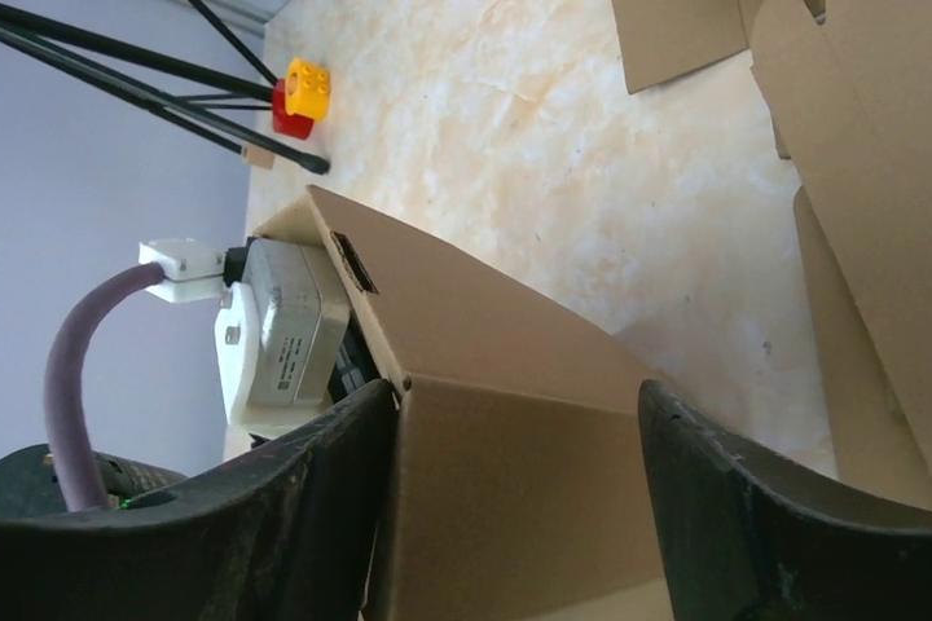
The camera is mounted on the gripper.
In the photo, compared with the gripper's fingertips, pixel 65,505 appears lower.
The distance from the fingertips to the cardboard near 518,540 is 4 centimeters.
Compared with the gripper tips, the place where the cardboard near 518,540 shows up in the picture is lower.
